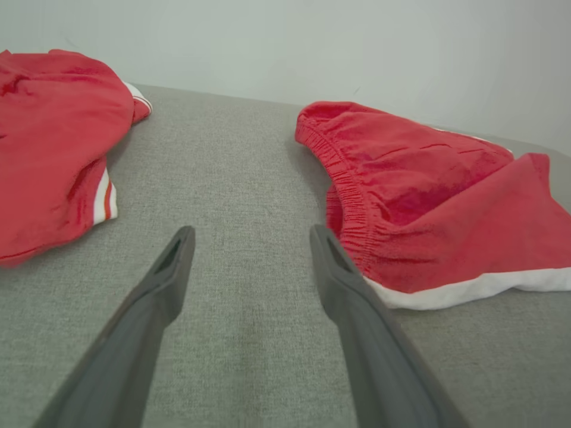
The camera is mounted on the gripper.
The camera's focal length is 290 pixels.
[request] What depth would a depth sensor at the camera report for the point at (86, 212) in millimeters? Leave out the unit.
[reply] 156
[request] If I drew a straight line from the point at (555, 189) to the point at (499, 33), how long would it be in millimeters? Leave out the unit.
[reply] 446
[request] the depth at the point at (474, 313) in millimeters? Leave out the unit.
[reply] 199
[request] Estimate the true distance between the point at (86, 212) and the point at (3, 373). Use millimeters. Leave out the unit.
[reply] 85
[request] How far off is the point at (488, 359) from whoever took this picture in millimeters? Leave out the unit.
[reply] 179
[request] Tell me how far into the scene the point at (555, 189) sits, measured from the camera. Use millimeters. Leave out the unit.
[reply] 365
